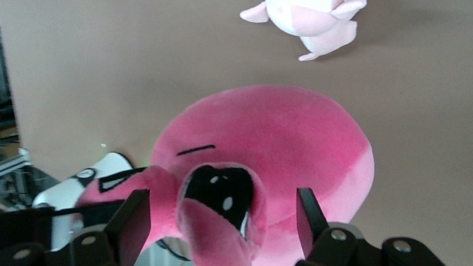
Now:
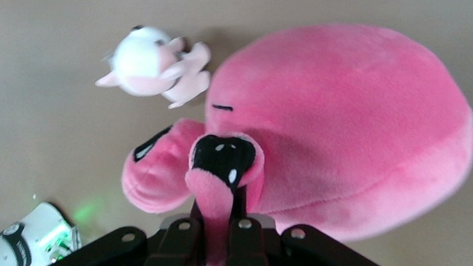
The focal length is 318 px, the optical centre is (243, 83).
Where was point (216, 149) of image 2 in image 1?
moved
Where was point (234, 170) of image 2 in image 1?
moved
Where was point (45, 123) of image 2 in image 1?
[129, 68]
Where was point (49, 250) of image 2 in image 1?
hidden
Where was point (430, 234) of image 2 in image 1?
out of view
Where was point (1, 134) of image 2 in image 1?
[76, 77]
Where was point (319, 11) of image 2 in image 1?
out of view
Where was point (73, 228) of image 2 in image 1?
hidden
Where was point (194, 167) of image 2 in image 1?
moved
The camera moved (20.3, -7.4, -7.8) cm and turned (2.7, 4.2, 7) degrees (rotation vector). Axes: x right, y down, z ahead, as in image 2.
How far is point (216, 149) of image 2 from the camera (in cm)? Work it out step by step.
Match in image 1: it moved, so can't triangulate
Depth ≈ 14.0 cm
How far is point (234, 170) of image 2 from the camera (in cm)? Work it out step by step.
Match in image 1: it moved, so can't triangulate
Depth ≈ 13.4 cm
